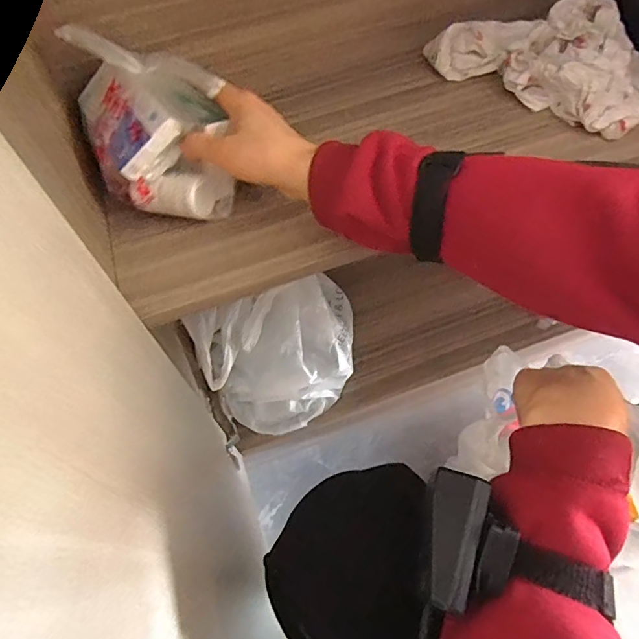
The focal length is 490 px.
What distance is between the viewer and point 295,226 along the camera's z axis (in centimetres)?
44.1

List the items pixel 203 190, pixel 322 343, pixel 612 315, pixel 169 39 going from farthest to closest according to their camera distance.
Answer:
pixel 322 343 → pixel 169 39 → pixel 203 190 → pixel 612 315

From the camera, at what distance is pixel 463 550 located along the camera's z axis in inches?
10.05

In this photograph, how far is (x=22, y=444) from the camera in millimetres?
174

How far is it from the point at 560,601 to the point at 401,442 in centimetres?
59.1

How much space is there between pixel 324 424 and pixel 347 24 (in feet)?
1.79

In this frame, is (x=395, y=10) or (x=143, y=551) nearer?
(x=143, y=551)

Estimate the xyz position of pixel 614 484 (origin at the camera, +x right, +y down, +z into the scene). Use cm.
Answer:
(16.7, 9.3, 27.5)

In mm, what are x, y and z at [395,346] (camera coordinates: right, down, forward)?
(124, 44, 801)

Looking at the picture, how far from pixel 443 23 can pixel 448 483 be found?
1.722 feet

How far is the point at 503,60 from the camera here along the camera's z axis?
51.8 cm

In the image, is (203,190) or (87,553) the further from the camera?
(203,190)

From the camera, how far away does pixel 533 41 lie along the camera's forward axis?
1.709 ft

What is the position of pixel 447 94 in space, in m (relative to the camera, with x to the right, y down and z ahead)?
(0.137, -0.241, 0.522)

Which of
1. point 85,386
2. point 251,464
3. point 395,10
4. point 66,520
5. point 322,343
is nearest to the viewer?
point 66,520

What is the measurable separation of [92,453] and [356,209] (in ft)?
0.76

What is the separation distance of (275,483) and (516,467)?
1.881 ft

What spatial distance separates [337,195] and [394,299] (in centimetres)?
48.6

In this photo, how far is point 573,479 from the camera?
267mm

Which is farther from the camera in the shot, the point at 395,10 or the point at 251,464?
the point at 251,464

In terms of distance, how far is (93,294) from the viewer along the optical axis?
0.995 ft

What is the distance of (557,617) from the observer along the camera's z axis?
0.24 metres

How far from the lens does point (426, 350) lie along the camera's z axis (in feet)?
2.61
